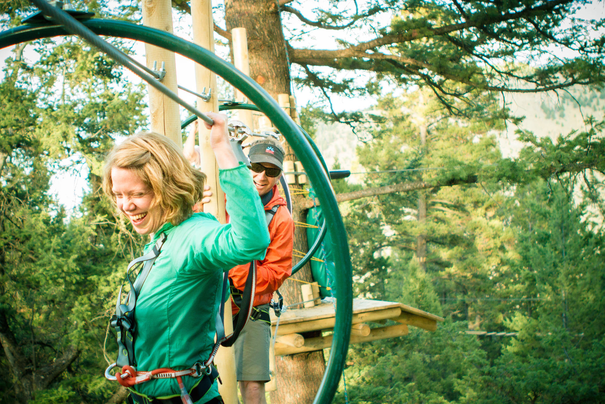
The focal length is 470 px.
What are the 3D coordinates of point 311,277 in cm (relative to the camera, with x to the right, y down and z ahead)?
(9, 80, 498)

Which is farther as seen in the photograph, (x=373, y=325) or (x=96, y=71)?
(x=373, y=325)

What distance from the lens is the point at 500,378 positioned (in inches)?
491

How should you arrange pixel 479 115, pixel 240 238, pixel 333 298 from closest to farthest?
1. pixel 240 238
2. pixel 333 298
3. pixel 479 115

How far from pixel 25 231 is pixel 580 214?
1702 centimetres

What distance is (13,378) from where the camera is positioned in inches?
369

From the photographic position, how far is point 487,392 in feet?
40.4

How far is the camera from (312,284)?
4.42 metres

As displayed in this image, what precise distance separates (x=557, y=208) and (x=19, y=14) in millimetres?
16521

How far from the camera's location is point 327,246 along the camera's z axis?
12.7 feet

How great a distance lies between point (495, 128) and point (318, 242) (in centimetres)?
624

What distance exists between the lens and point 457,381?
12727 millimetres

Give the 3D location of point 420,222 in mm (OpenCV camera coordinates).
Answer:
(4119, 733, 16422)

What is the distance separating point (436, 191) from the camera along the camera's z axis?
18266 mm

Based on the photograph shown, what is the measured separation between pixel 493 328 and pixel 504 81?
47.9ft

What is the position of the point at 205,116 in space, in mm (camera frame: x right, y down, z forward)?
(-221, -194, 1066)

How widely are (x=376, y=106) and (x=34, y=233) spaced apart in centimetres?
1116

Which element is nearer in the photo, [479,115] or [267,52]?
[267,52]

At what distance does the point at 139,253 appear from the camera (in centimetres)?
889

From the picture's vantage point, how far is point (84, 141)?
928 cm

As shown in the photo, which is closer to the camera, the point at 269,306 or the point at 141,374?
the point at 141,374

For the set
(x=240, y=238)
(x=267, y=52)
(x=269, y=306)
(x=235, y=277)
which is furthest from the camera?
(x=267, y=52)

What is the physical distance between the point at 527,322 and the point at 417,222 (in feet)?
15.2
